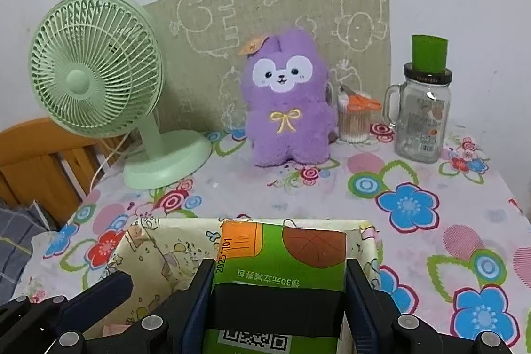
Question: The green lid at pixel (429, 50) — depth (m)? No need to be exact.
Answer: 0.31 meters.

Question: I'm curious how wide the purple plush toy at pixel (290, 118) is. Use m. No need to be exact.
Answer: 0.12 meters.

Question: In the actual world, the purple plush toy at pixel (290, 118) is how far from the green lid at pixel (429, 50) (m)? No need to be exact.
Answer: 0.22 meters.

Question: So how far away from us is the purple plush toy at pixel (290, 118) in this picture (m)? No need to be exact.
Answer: 0.40 meters.

